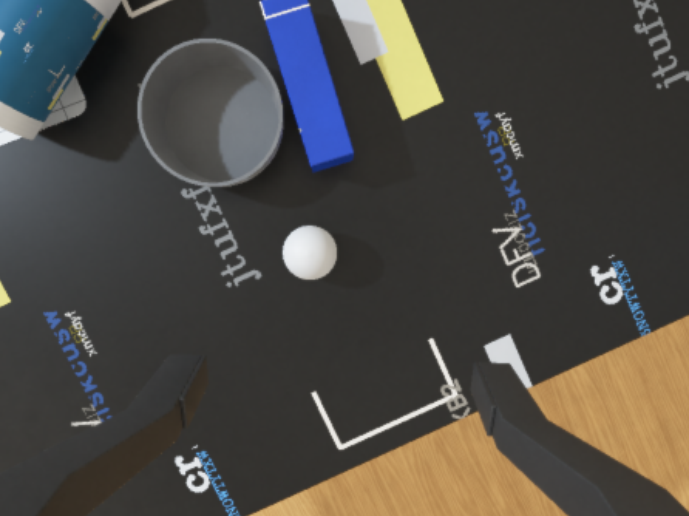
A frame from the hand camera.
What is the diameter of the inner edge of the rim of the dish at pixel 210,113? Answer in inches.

4 inches.

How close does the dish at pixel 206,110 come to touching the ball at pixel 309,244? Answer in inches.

2 inches.

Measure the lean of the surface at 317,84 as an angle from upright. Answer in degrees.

90 deg.

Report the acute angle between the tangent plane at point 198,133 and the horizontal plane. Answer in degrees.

0 deg.

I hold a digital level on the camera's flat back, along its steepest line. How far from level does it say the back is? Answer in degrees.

3 deg.

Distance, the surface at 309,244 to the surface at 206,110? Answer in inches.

5 inches.

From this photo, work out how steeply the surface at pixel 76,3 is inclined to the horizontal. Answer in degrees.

51 deg.

